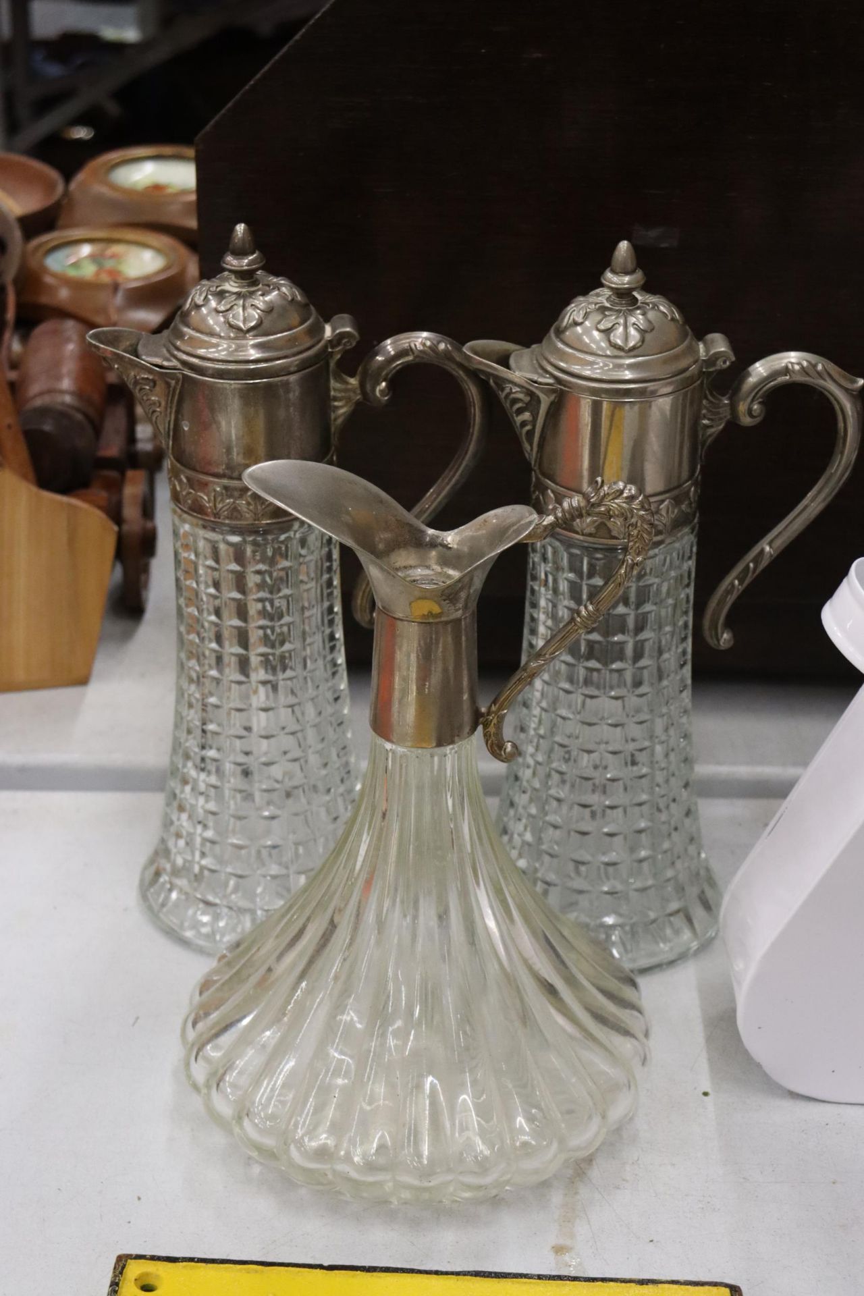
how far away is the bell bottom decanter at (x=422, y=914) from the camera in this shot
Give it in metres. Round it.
0.86 m.
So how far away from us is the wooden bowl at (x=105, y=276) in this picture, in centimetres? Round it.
135 cm.
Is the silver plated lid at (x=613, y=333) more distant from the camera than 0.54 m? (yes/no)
Yes.
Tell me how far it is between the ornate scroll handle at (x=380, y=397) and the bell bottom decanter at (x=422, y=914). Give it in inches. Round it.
8 in.
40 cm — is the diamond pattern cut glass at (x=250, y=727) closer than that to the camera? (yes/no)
No.
